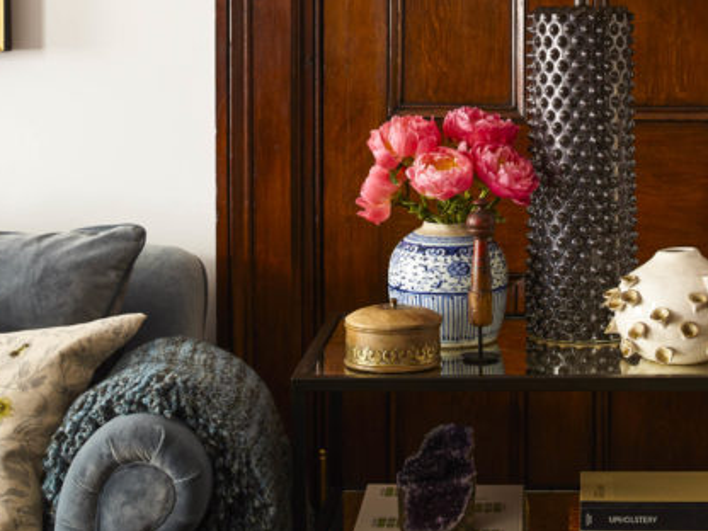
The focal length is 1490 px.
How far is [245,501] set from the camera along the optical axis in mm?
2078

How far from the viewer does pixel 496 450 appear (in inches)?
106

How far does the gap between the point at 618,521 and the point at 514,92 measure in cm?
80

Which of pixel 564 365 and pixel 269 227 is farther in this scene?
pixel 269 227

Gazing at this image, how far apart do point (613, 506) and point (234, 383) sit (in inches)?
23.2

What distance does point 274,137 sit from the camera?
2625mm

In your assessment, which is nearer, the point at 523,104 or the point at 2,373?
the point at 2,373

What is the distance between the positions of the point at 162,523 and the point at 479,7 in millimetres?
1115

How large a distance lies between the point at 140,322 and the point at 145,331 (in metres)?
0.21

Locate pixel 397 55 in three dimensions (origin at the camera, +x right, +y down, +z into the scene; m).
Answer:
(0.08, -0.37, 2.62)

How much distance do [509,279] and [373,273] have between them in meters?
0.33

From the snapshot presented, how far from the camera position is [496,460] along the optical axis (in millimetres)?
2703

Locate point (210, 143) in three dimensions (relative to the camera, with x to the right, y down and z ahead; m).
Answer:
(-0.26, -0.22, 2.67)

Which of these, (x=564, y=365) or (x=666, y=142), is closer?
(x=564, y=365)

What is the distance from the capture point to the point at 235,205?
8.71ft

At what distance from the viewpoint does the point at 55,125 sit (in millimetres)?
2705

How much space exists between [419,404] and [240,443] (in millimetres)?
712

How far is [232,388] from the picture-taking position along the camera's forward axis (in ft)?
6.92

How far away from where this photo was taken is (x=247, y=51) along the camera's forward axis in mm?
2617

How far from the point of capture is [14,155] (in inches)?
107

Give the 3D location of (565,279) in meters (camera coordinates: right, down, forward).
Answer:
(0.32, 0.02, 2.25)
